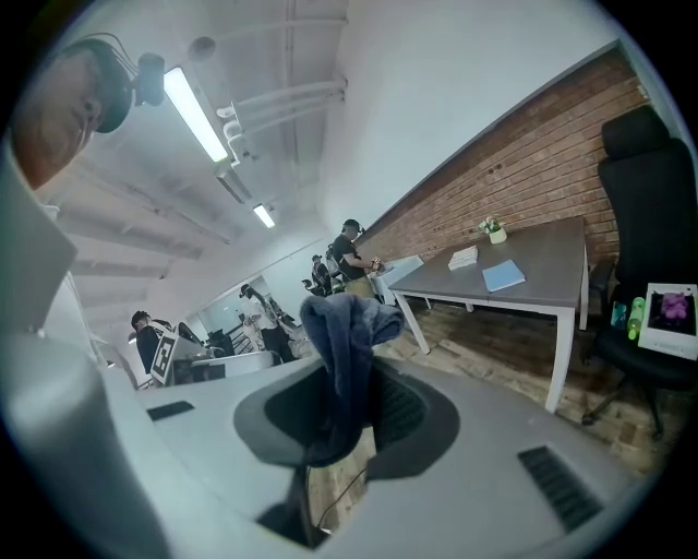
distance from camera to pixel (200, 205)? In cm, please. 234.2 cm
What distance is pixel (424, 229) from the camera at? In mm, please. 1718 mm
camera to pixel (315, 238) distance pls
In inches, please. 180.3 in
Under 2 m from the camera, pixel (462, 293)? yes
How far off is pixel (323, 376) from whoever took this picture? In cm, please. 8.4 cm
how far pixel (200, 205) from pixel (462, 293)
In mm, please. 3955 mm
